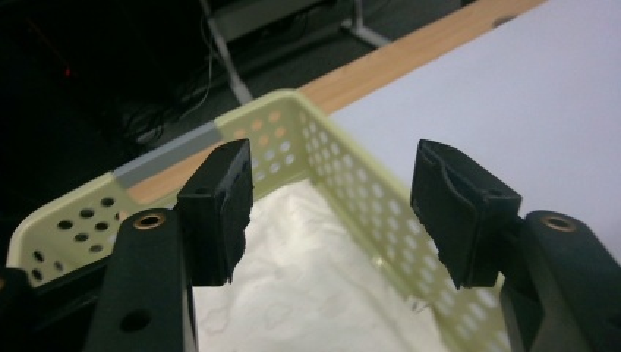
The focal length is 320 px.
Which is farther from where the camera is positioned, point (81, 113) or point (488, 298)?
point (81, 113)

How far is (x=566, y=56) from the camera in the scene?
332mm

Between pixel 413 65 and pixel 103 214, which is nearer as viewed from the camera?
pixel 103 214

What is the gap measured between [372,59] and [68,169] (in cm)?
129.4

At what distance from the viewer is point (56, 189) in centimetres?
121.7

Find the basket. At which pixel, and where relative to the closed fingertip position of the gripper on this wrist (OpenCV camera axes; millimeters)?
(293, 138), offset (-24, -33, 155)

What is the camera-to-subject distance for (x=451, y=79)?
34.6cm

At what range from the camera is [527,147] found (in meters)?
0.268

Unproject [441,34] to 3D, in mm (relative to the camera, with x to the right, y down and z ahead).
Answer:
(183, -198, 442)

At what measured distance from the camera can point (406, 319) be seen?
18.8cm

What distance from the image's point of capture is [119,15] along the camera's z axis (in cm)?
123.3

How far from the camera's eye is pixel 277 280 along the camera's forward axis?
0.671 feet

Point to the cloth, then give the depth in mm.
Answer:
(315, 292), 195 mm

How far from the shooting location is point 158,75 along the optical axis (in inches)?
55.49

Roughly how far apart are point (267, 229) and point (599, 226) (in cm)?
22.8

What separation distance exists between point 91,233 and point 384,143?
0.829 ft

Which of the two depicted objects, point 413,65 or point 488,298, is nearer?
point 488,298

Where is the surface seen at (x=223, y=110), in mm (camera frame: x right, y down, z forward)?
(-426, -320, 1554)

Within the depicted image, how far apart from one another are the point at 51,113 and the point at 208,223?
138.0cm
